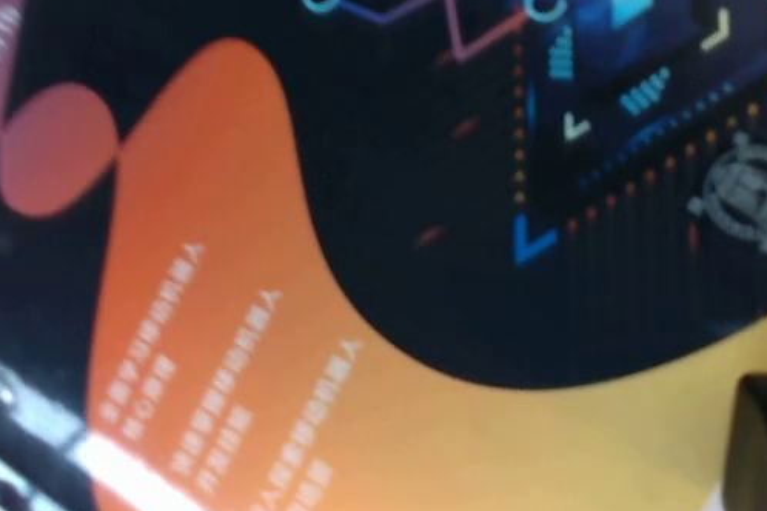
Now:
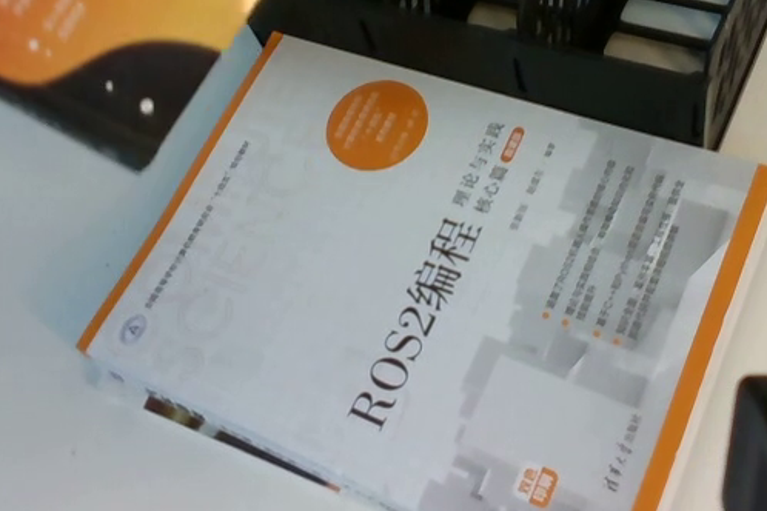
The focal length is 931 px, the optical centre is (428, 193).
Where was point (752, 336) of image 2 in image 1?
out of view
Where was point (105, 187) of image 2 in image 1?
out of view
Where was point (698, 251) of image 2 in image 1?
out of view
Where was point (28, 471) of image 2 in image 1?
out of view
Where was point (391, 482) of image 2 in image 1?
out of view
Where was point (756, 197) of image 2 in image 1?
out of view
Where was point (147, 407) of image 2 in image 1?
out of view
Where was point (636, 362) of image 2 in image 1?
out of view
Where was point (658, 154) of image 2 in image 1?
out of view
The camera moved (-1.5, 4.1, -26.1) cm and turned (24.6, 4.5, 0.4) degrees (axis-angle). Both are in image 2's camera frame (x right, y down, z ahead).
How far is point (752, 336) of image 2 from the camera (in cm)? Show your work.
Match in image 1: out of view, so can't triangulate
Estimated depth ≈ 41.5 cm
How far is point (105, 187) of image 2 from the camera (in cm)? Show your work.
Match in image 1: out of view, so can't triangulate
Estimated depth ≈ 53.2 cm
